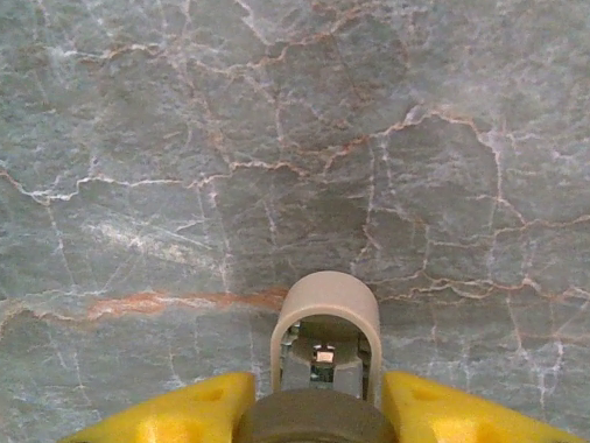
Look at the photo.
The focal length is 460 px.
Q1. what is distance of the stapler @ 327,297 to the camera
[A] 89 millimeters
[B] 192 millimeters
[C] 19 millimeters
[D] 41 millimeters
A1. A

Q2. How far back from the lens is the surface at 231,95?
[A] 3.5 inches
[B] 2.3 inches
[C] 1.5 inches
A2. A

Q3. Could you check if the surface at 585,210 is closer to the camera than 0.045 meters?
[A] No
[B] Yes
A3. A

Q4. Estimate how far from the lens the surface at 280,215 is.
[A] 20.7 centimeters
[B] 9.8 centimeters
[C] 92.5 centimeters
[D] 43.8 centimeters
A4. B

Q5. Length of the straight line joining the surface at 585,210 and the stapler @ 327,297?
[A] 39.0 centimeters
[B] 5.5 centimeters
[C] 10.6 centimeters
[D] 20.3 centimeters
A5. B

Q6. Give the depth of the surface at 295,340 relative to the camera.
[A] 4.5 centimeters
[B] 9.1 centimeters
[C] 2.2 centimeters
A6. B

